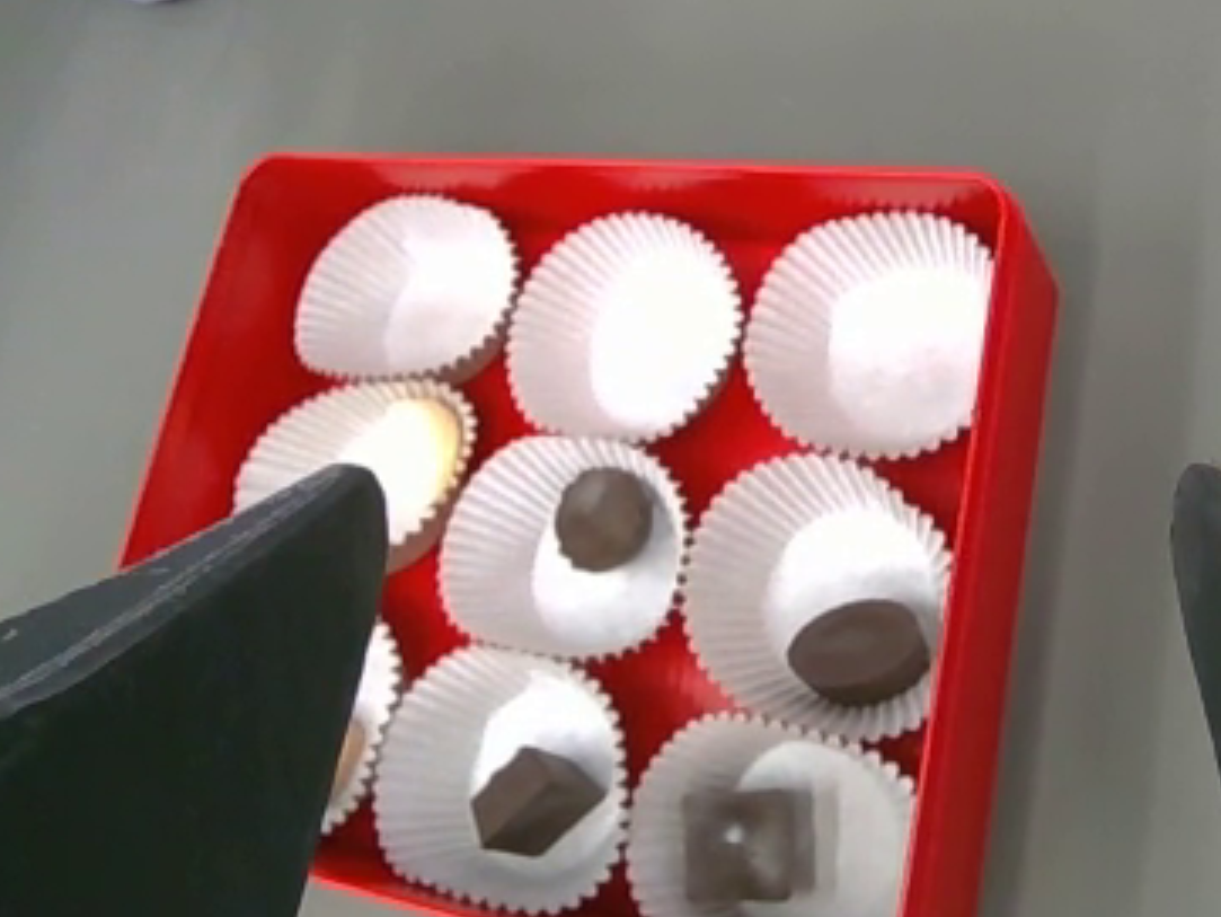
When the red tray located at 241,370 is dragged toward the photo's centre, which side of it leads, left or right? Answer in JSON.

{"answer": "right"}

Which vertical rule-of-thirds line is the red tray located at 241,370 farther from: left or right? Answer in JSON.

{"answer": "right"}

